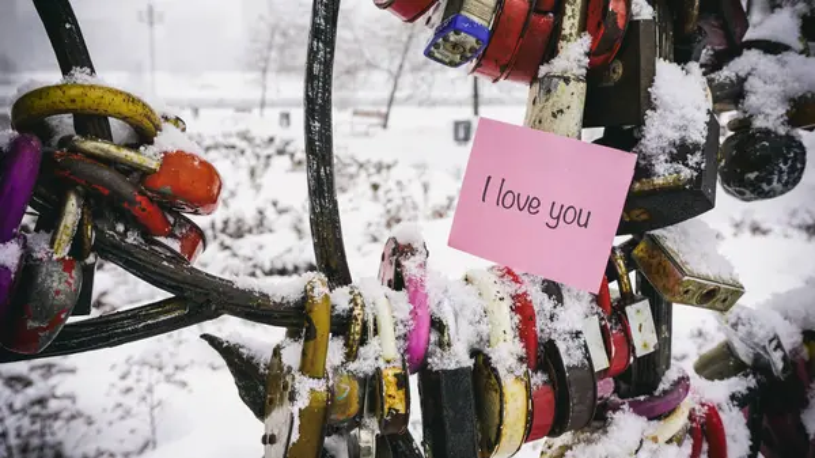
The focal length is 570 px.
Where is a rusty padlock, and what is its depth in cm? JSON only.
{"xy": [160, 173], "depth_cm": 22.4}
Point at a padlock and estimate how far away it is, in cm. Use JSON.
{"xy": [531, 356], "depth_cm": 28.4}
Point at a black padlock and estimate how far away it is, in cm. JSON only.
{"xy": [668, 188], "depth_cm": 29.4}
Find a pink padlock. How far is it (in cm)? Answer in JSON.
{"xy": [413, 283], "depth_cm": 27.1}
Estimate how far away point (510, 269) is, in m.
0.31
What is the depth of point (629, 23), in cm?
29.6
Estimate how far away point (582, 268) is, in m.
0.30
